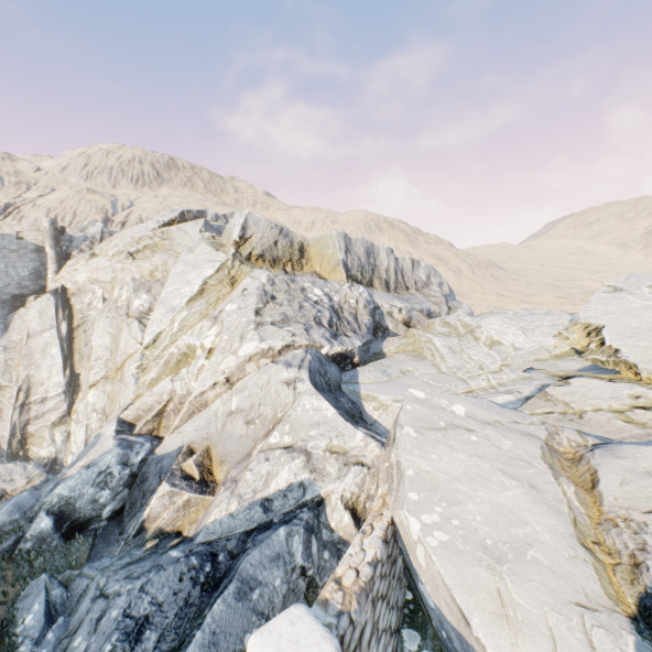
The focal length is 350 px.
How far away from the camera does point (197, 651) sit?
4.71m

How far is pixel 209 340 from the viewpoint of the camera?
13.7 metres

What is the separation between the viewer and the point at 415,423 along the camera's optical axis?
261 inches

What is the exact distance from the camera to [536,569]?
4326 millimetres

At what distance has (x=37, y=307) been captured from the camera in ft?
91.1

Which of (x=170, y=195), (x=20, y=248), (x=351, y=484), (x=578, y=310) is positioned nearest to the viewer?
(x=351, y=484)

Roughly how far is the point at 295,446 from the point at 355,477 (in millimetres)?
1653

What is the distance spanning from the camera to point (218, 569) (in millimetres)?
6074

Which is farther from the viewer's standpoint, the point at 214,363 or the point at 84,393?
the point at 84,393

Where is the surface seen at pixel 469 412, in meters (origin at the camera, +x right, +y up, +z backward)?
(2.84, -1.70, -7.02)

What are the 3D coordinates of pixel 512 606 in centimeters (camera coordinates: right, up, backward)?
(210, -315, -402)

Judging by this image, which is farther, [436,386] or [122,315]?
[122,315]

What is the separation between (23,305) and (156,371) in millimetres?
22861

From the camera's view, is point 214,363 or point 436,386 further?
point 214,363

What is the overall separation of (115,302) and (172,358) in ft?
49.7

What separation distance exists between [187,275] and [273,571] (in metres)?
19.6

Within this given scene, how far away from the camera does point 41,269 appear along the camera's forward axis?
1165 inches

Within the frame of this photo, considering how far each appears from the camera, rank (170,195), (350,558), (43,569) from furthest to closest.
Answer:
(170,195), (43,569), (350,558)

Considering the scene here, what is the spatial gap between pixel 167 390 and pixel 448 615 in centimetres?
1136

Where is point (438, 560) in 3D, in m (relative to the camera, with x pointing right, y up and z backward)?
(1.43, -2.98, -4.53)

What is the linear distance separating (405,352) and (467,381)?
5.81m

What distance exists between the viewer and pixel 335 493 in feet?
22.3

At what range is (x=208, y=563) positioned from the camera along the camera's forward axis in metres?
6.23
